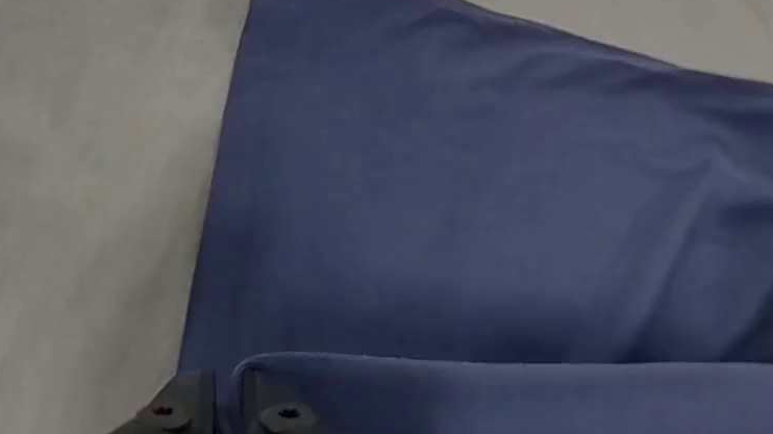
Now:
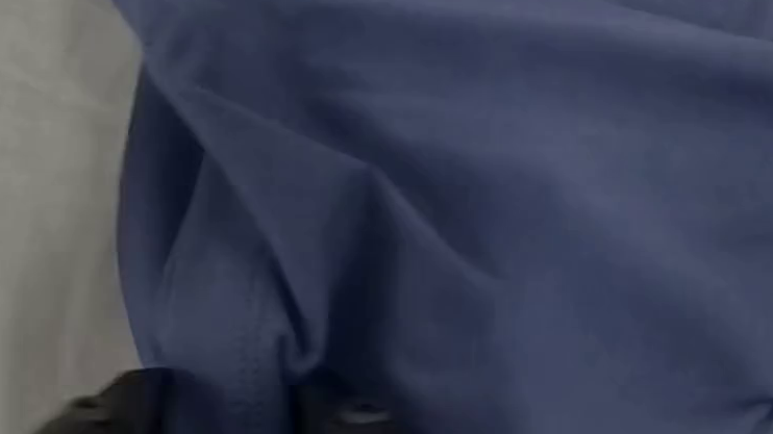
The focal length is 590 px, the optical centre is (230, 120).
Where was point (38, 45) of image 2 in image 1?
[100, 349]
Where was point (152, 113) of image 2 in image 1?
hidden
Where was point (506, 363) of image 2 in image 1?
out of view
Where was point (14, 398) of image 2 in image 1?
out of view
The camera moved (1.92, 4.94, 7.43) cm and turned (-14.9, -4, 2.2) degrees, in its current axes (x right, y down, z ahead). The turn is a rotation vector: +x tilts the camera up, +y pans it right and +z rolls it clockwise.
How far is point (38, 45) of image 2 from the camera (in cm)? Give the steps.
Same point in image 1: (100, 349)
Lens distortion: too large to triangulate
Depth ≈ 14.7 cm
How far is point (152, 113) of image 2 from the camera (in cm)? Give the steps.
Same point in image 1: hidden, so can't triangulate
Depth ≈ 14.9 cm
